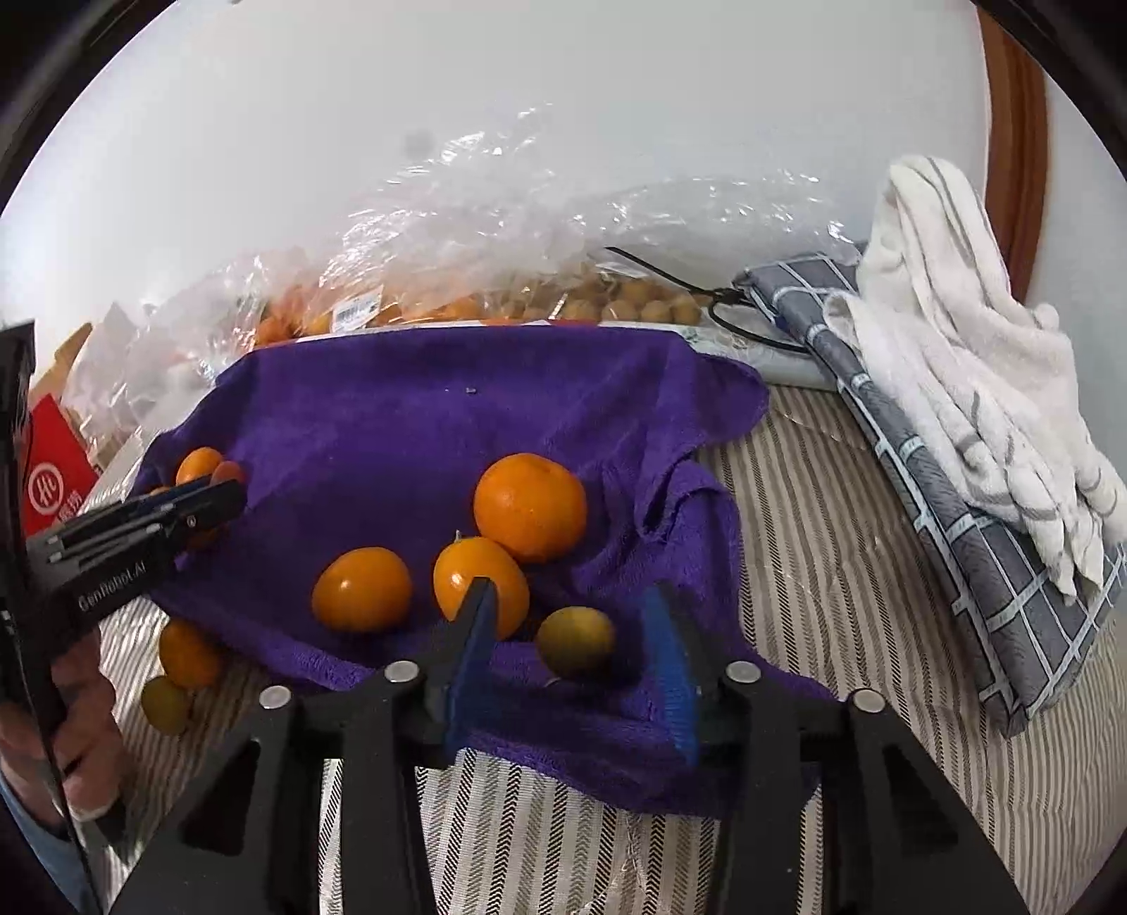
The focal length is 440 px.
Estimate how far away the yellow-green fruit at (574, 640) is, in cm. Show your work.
Real span ≈ 2.5 cm
Edge pixels: (539, 655), (614, 625)
Apparent span = sqrt((614 - 539)^2 + (655 - 625)^2) = 81 px
Depth = focal length * real span / apparent span = 440 * 2.5 / 81 = 13.6 cm
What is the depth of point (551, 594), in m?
0.156
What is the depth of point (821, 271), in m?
0.237
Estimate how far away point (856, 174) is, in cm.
22.3
